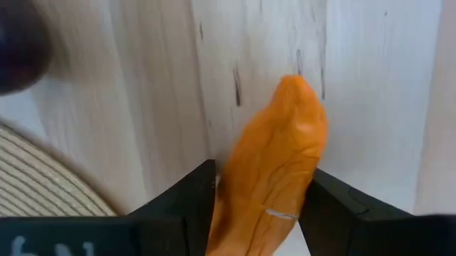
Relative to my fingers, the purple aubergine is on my left.
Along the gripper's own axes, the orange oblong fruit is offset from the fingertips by 0.006 metres right, 0.019 metres up and 0.022 metres back.
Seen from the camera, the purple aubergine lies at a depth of 0.077 metres.
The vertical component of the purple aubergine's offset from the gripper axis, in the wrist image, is 0.059 metres up.
